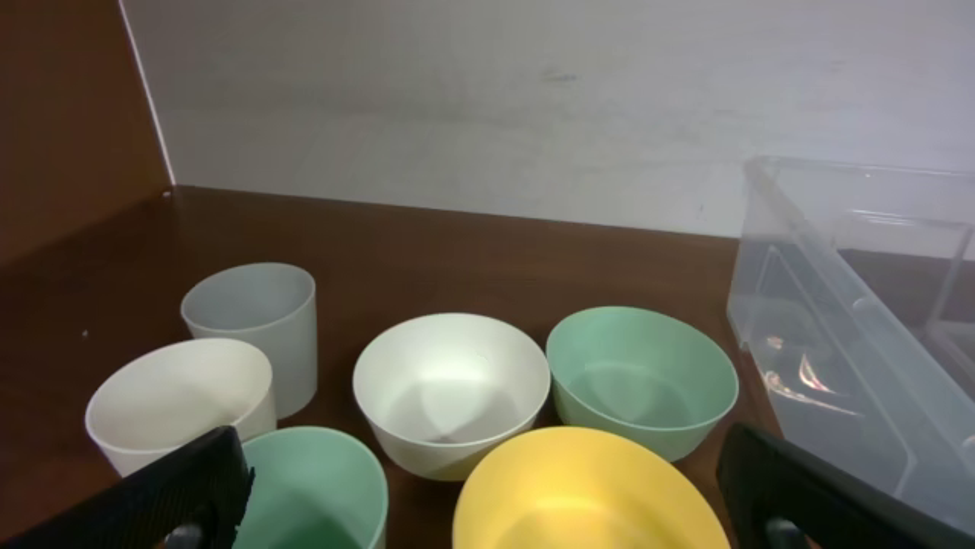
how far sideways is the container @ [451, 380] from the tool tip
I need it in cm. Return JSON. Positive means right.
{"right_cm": -3}

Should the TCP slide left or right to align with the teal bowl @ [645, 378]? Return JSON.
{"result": "right"}

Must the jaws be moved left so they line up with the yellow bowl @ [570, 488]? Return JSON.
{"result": false}

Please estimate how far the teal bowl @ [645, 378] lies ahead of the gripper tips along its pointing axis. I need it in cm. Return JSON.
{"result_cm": 22}

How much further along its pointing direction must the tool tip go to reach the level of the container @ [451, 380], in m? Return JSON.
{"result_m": 0.21}

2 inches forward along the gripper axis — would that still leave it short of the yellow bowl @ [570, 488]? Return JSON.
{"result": true}

